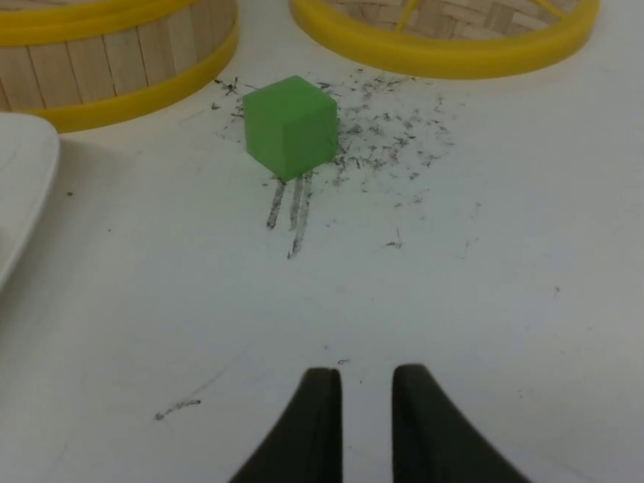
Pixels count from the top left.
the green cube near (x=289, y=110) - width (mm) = 50
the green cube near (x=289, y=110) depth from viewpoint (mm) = 321
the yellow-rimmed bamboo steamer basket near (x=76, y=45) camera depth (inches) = 13
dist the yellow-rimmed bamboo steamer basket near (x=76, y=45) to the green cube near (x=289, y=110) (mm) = 112
